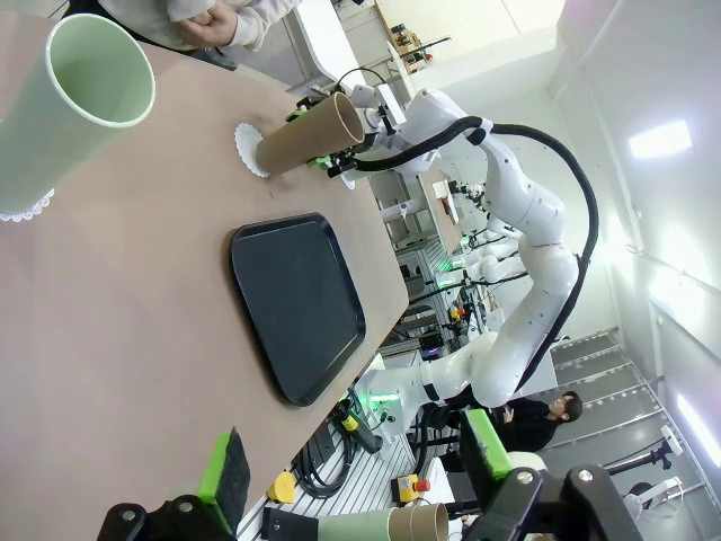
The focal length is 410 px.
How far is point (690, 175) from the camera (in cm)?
224.1
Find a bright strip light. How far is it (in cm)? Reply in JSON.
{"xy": [669, 138], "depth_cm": 234.9}
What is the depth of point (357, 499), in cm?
86.9
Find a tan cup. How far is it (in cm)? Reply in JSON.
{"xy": [327, 130], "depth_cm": 56.6}
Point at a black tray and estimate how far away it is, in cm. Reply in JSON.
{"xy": [299, 298], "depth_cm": 63.7}
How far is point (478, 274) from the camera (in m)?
2.699
